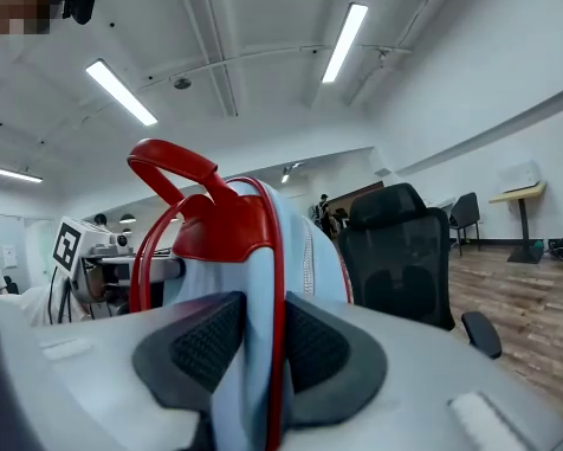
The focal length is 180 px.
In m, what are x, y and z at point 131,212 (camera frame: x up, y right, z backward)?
(0.338, -5.369, -5.166)

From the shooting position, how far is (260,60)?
201.4 centimetres

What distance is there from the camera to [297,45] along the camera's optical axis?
1.856 metres

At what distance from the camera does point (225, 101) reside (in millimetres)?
2645

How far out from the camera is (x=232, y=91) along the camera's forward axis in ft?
8.001

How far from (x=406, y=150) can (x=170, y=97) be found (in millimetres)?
4365

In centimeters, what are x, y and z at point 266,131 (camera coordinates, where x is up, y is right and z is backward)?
(183.5, -26.7, -320.9)

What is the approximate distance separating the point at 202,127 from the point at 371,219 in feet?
11.734

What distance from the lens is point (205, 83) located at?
7.193 feet

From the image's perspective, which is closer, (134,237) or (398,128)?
(398,128)

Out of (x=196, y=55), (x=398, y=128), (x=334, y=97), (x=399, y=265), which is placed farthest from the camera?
(x=334, y=97)

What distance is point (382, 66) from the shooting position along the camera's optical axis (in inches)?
81.88

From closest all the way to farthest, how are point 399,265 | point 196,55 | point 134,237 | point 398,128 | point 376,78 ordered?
1. point 399,265
2. point 196,55
3. point 376,78
4. point 398,128
5. point 134,237

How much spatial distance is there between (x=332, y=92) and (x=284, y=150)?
65.78 inches

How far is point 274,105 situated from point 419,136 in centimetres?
280.1

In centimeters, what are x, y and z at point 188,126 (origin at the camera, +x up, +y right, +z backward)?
(201.9, -188.6, -301.1)

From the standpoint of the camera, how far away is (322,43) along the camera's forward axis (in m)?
1.849

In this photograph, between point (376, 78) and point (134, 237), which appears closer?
point (376, 78)

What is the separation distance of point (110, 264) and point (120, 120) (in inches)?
161.41

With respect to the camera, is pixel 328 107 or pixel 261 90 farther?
pixel 328 107

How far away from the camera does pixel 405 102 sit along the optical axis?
2.383 metres

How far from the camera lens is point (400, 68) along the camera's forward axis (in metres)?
2.075

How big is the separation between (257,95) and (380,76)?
232.6 cm
